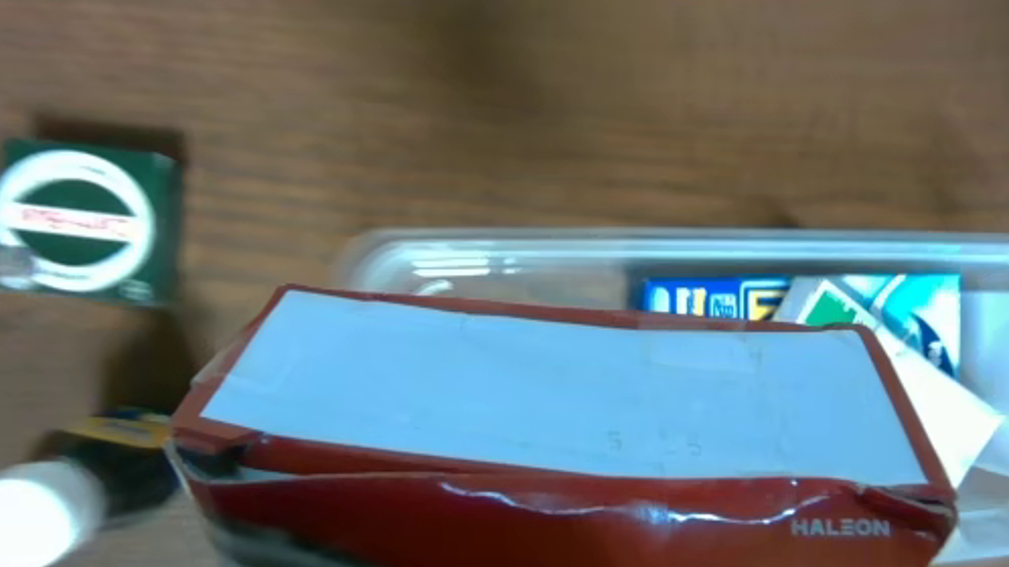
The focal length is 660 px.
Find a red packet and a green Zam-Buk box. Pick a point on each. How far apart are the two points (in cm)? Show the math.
Red packet: pixel (649, 478), depth ~ 5.7 cm
Green Zam-Buk box: pixel (86, 197), depth ~ 26.3 cm
Gap across the image ~ 20.6 cm
Depth gap = 26.3 - 5.7 = 20.6 cm
Straight-line distance = sqrt(gap across the image**2 + depth gap**2) = sqrt(20.6**2 + 20.6**2) = 29.1 cm
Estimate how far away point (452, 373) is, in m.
0.07
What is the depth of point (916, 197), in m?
0.36
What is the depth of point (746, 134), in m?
0.34
